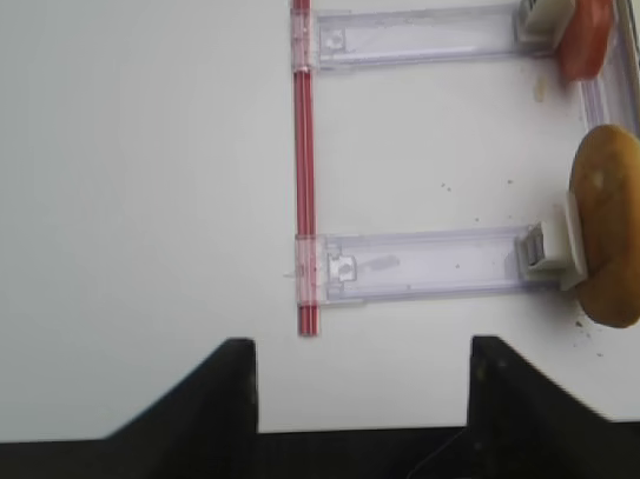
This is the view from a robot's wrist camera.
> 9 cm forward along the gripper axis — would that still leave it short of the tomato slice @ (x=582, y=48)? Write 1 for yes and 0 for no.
1
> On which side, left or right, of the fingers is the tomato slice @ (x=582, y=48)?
right
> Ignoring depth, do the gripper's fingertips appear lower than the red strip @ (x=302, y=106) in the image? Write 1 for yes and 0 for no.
1
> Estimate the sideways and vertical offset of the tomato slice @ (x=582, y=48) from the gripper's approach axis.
right by 0.113 m and up by 0.055 m
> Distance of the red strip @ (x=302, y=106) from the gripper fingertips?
0.246 m
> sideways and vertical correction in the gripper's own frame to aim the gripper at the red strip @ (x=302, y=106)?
left by 0.032 m and up by 0.022 m
